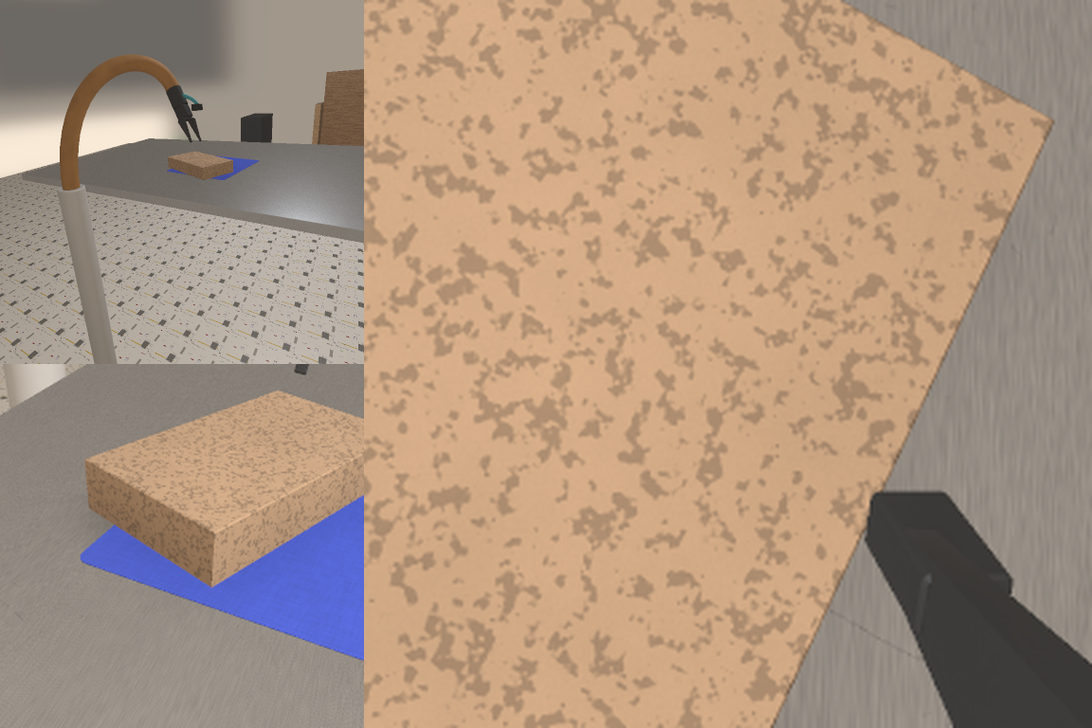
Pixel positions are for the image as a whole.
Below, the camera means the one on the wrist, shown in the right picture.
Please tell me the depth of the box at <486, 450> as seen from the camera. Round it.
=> 18 centimetres, roughly.
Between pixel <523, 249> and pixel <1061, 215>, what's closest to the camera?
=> That would be pixel <523, 249>.
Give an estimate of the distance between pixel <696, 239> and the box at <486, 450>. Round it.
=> Somewhere around 6 centimetres.
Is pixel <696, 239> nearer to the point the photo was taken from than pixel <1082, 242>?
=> yes
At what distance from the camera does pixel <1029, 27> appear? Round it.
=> 28 centimetres or so.
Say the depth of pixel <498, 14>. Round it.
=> Pixel <498, 14> sits about 19 centimetres away.
